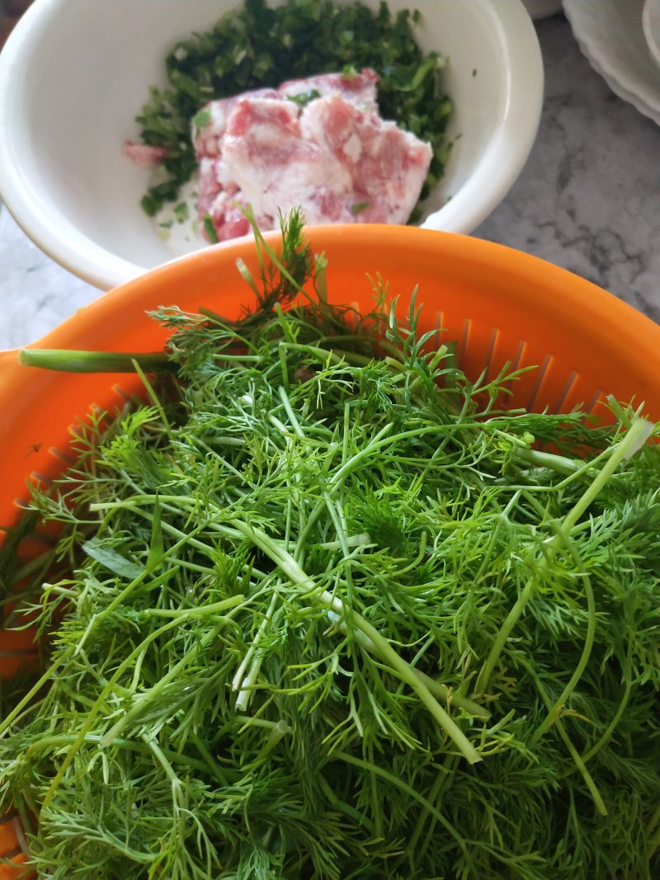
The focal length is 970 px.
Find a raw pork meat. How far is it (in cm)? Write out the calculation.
Location: (305, 156)
Opposite edges: (198, 159), (431, 154)
Size in pixels = √((431 - 198)² + (159 - 154)²) = 233 px
True size ≈ 12.0 cm
Depth = focal length · true size / size in pixels = 970 · 12.0 / 233 = 50.0 cm
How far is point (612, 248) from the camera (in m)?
0.489
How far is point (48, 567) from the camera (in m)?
0.386
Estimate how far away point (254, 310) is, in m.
0.400
